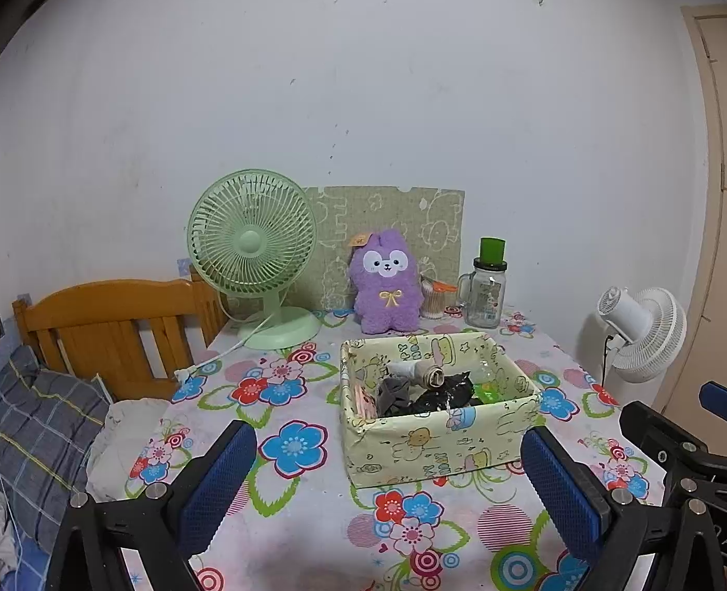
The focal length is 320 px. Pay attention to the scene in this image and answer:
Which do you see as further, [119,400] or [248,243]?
[119,400]

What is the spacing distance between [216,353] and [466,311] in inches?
20.74

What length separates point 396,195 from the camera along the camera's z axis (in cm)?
68.4

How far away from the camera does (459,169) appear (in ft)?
2.194

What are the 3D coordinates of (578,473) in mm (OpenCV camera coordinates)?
(62, 50, 66)

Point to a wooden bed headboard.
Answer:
(108,328)

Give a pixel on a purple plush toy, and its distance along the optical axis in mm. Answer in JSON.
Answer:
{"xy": [386, 284], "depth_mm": 623}

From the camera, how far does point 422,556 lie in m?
0.206

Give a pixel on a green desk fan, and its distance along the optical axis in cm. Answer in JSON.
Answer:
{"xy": [254, 250], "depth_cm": 47.3}

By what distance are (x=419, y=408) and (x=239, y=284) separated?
353 mm

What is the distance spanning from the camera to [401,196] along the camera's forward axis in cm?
68.6

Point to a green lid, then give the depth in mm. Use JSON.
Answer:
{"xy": [492, 250], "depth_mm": 600}

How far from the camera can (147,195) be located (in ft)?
2.062

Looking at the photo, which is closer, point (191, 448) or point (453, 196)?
point (191, 448)

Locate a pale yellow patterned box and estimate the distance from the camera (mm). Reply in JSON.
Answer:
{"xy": [435, 450], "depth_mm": 267}

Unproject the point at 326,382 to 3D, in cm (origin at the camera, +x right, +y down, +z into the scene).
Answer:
(-5.8, 13.2, 47.7)

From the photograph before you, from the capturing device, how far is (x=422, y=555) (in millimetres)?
208

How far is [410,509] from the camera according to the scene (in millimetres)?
259

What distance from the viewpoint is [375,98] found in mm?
607

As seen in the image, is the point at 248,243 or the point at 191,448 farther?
the point at 248,243

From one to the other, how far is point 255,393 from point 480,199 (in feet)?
2.050

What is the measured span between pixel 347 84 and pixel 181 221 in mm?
485
